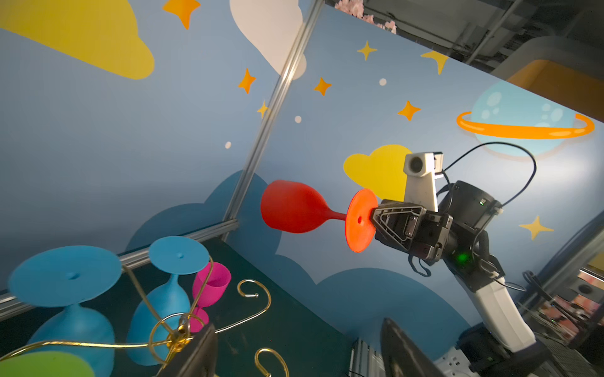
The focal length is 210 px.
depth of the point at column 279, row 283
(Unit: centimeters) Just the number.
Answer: 94.2
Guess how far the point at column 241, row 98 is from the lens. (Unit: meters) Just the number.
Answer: 0.649
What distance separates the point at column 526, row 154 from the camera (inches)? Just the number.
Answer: 23.7
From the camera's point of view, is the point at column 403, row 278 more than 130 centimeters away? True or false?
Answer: False
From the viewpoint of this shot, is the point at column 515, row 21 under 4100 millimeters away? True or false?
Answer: True
